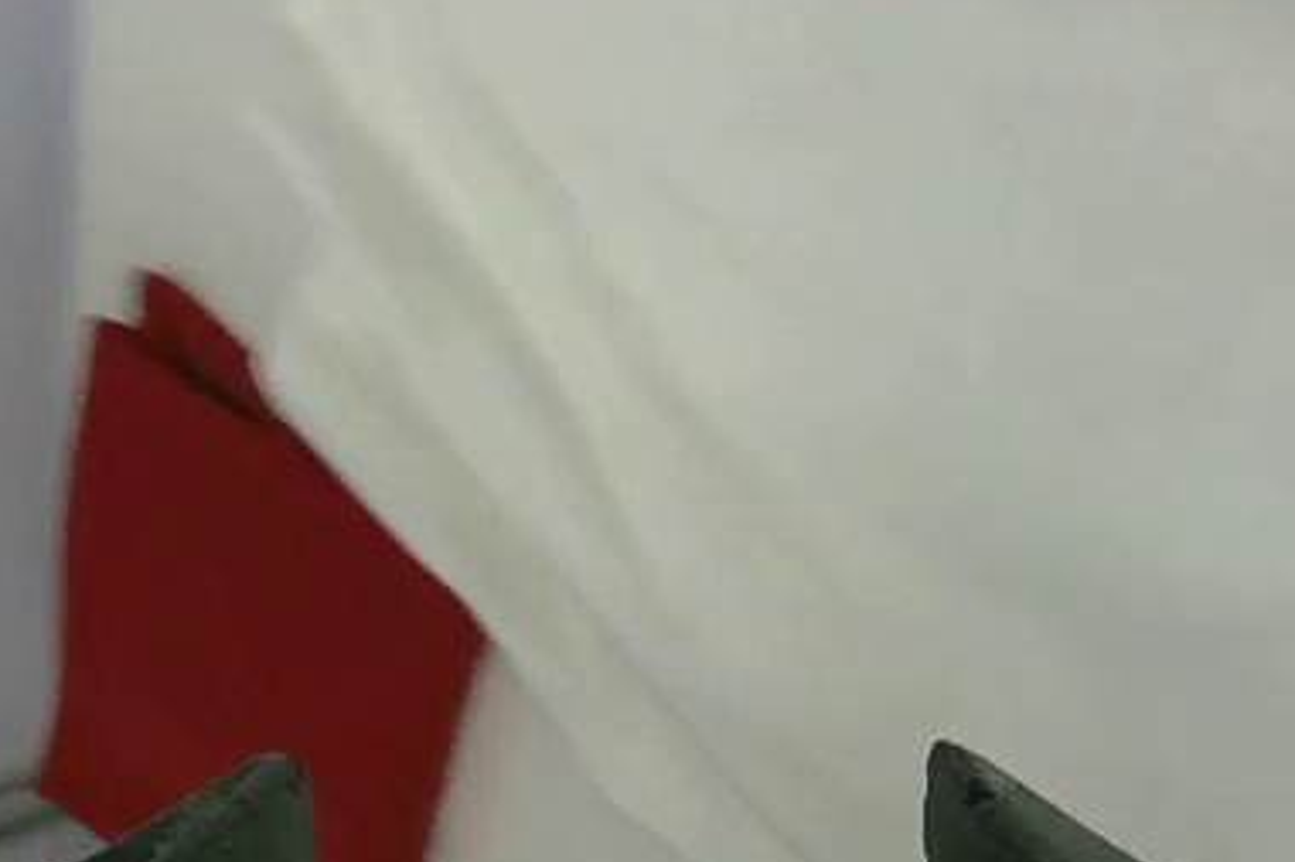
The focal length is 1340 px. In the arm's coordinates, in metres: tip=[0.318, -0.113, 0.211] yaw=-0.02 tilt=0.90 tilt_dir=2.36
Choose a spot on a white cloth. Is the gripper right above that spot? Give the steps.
White cloth: pixel (962, 308)
Going straight down, the gripper lands at: (1216, 509)
Offset right in the picture: about -0.061 m
Offset up in the picture: about 0.039 m
Picture right, in the arm's axes = (cos(yaw), sin(yaw)) = (cos(-0.02), sin(-0.02)) = (1.000, -0.020)
Picture up, in the arm's axes = (-sin(yaw), cos(yaw)) = (0.020, 1.000)
Move = offset right * picture right + offset up * picture up = -0.061 * (1.000, -0.020) + 0.039 * (0.020, 1.000) = (-0.060, 0.040) m
New position = tip + move = (0.318, -0.113) + (-0.060, 0.040) = (0.258, -0.073) m
Distance to move = sqrt((-0.060)^2 + 0.040^2) = 0.072 m
Lined up (within 0.02 m)? 0.072 >= 0.02, so no
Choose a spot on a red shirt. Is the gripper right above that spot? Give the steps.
Red shirt: pixel (230, 652)
Going straight down, the gripper lands at: (1216, 509)
Offset right in the picture: about -0.334 m
Offset up in the picture: about -0.098 m
Picture right, in the arm's axes = (cos(yaw), sin(yaw)) = (cos(-0.02), sin(-0.02)) = (1.000, -0.020)
Picture up, in the arm's axes = (-sin(yaw), cos(yaw)) = (0.020, 1.000)
Move = offset right * picture right + offset up * picture up = -0.334 * (1.000, -0.020) + (-0.098) * (0.020, 1.000) = (-0.336, -0.091) m
New position = tip + move = (0.318, -0.113) + (-0.336, -0.091) = (-0.018, -0.204) m
Distance to move = sqrt((-0.336)^2 + (-0.091)^2) = 0.348 m
Lined up (within 0.02 m)? 0.348 >= 0.02, so no
